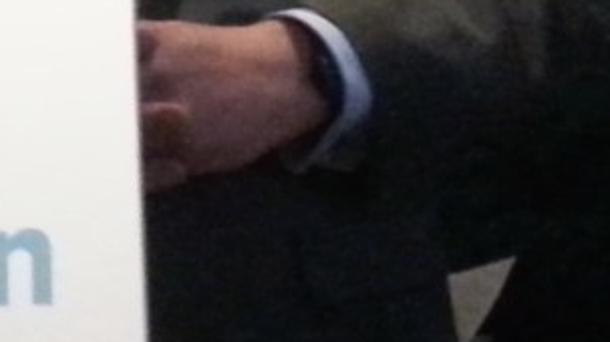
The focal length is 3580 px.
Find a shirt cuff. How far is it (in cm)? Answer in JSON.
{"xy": [351, 111], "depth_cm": 184.5}
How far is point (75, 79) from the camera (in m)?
1.614
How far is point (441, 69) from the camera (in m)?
1.859
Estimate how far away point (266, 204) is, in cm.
189.9
